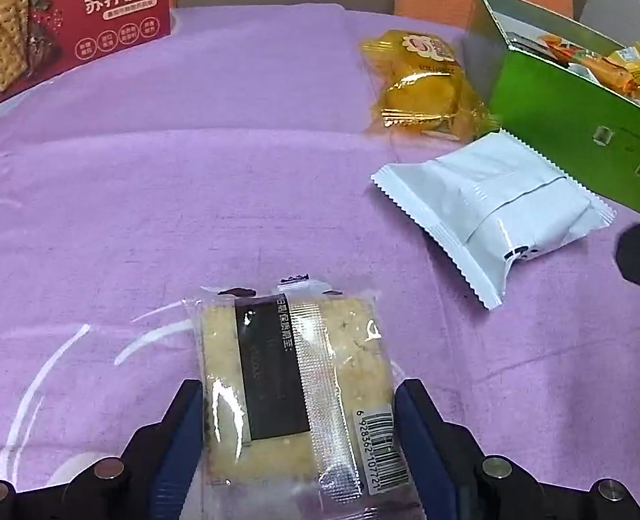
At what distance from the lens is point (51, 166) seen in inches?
7.41

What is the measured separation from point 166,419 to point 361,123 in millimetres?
195

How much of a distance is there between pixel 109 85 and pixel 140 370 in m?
0.222

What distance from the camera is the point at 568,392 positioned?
0.134 meters

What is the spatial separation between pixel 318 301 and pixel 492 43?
204mm

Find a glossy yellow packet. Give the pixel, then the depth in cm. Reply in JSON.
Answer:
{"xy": [424, 90], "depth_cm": 20.7}

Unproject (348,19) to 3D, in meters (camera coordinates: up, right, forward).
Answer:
(0.241, 0.030, 0.361)

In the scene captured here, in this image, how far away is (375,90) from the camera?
0.261 meters

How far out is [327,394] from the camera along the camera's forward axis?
11.2 cm

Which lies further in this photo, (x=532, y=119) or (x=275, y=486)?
(x=532, y=119)

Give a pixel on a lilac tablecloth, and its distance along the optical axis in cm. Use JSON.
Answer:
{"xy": [167, 187], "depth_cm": 18.3}

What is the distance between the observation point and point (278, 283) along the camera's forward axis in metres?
0.154

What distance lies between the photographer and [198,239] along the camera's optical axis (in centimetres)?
16.5

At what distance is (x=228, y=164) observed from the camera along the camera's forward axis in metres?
0.196

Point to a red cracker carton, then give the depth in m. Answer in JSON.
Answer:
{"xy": [33, 7], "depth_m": 0.210}

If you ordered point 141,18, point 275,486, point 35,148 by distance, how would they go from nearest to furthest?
point 275,486, point 35,148, point 141,18

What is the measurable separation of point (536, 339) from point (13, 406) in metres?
0.202

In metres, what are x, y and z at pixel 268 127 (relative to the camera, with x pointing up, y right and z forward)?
(0.073, -0.028, 0.219)

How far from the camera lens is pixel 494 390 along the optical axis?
0.134 meters

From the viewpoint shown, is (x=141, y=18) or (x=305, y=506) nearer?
(x=305, y=506)
